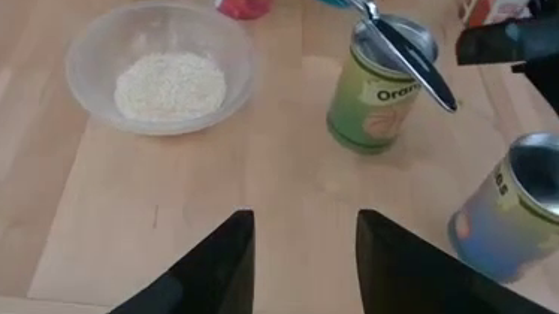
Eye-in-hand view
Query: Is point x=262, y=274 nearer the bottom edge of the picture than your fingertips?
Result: Yes.
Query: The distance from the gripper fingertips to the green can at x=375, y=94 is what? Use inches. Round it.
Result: Approximately 11in.
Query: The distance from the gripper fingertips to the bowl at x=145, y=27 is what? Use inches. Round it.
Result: Approximately 15in.
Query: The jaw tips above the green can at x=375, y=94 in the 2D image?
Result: No.
